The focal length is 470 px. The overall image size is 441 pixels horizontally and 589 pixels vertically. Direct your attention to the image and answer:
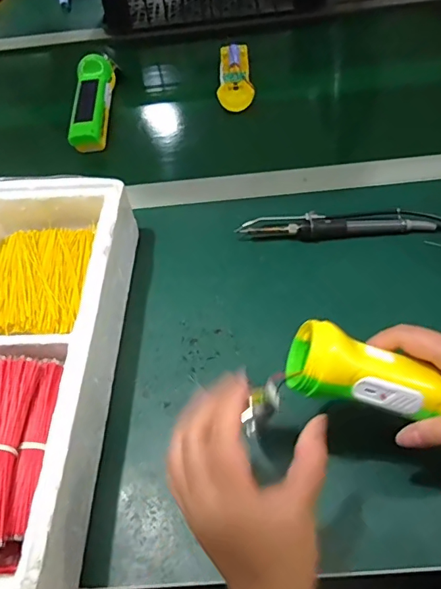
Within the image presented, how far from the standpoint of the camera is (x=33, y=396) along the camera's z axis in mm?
377

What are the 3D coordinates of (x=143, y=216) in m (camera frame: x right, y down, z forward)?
(-0.095, -0.096, 0.579)

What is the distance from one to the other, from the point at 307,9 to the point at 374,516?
0.825 meters

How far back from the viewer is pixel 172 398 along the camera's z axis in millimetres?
435

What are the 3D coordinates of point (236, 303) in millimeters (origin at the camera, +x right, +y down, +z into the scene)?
(17, 9, 490)

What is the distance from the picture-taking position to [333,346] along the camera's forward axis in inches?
12.48

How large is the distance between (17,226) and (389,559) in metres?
0.483

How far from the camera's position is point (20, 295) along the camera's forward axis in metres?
0.460

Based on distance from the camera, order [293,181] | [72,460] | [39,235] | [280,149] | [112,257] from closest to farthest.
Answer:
[72,460] → [112,257] → [39,235] → [293,181] → [280,149]

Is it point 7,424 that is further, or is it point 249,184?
point 249,184

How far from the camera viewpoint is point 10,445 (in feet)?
1.158

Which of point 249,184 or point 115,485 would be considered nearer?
point 115,485

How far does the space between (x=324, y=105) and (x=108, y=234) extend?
0.648 m

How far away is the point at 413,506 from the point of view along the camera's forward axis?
0.370 meters

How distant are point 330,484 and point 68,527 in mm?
206

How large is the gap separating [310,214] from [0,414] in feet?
1.210

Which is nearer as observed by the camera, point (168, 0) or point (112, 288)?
point (112, 288)

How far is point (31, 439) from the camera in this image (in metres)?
0.364

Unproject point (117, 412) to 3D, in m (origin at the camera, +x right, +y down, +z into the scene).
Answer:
(-0.094, 0.108, 0.429)

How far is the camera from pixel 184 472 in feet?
0.938

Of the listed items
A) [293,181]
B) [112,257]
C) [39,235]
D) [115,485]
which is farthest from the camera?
[293,181]

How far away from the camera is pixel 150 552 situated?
1.211 ft

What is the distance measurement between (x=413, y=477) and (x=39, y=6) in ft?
3.820
